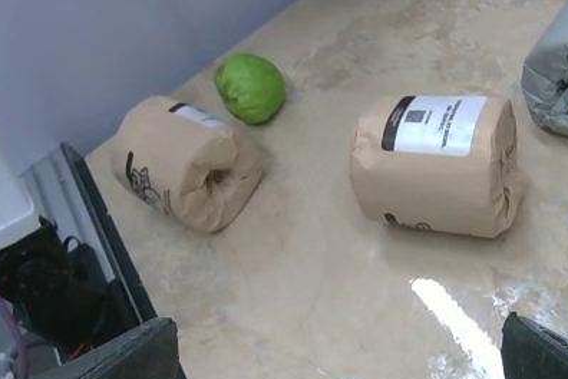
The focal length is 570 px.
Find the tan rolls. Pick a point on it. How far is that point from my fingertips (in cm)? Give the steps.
Where the fingertips would meet: at (337, 328), depth ≈ 14.9 cm
Tan rolls: at (438, 165), depth ≈ 41.3 cm
Ahead = object depth − fingertip depth = 41.3 − 14.9 = 26.4 cm
Right of the fingertips ≈ 7.1 cm
Down from the fingertips ≈ -8.7 cm
Total distance = √(ahead² + right² + down²) = √(26.4² + 7.1² + (-8.7)²) = 28.7 cm
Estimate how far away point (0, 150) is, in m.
0.425
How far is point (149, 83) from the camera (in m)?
0.747
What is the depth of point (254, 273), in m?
0.543
